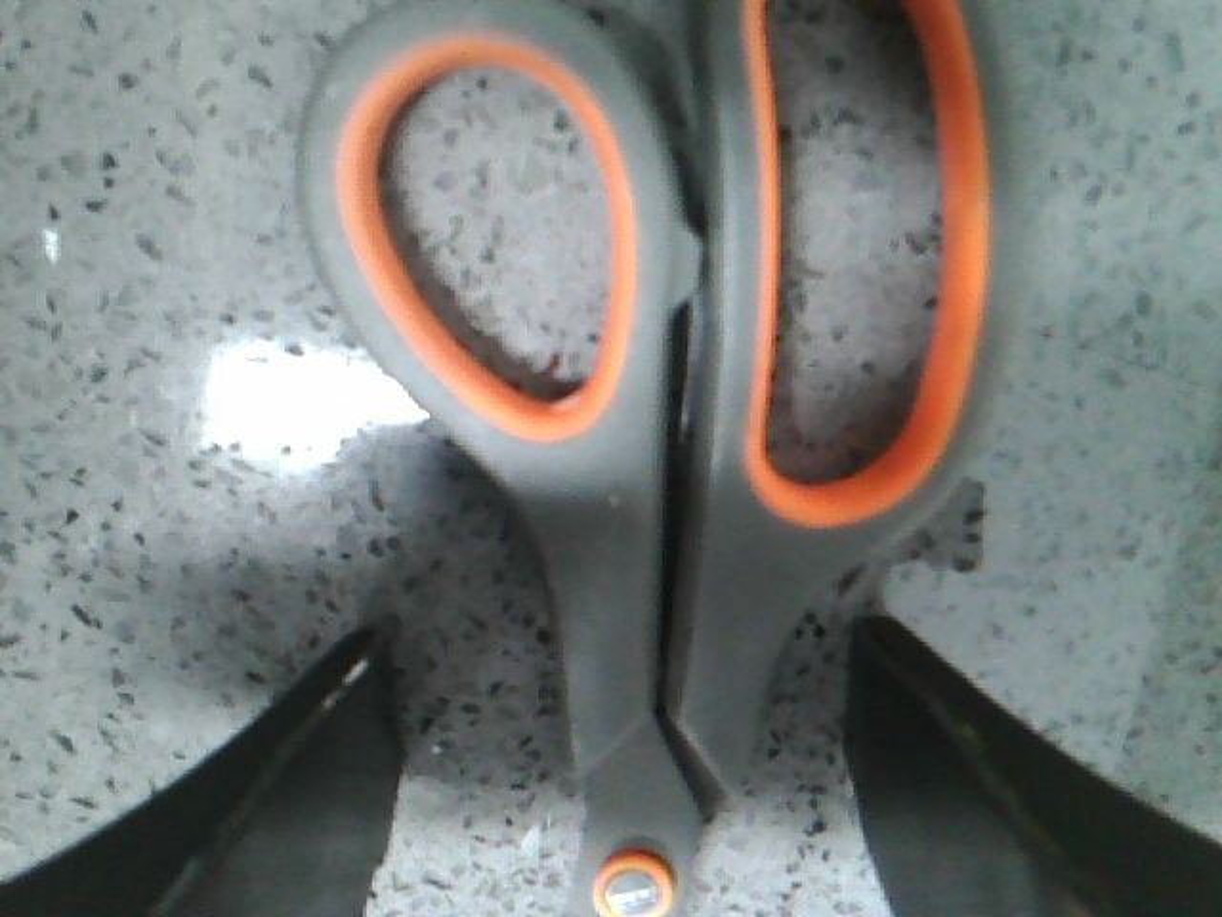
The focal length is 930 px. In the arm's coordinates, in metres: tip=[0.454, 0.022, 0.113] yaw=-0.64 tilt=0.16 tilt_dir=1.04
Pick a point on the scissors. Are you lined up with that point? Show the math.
Scissors: at (661, 553)
Spot straight below the gripper: (623, 690)
Offset right in the picture ≈ 0.005 m
Offset up in the picture ≈ 0.018 m
Picture right, in the arm's axes = (cos(yaw), sin(yaw)) = (cos(-0.64), sin(-0.64)) = (0.802, -0.597)
Picture up, in the arm's axes = (-sin(yaw), cos(yaw)) = (0.597, 0.802)
Move = offset right × picture right + offset up × picture up = 0.005 × (0.802, -0.597) + 0.018 × (0.597, 0.802) = (0.015, 0.011) m
New position = tip + move = (0.454, 0.022) + (0.015, 0.011) = (0.469, 0.033) m
Distance to move = √(0.015² + 0.011²) = 0.019 m
Lined up (within 0.02 m)? 0.019 < 0.02, so yes
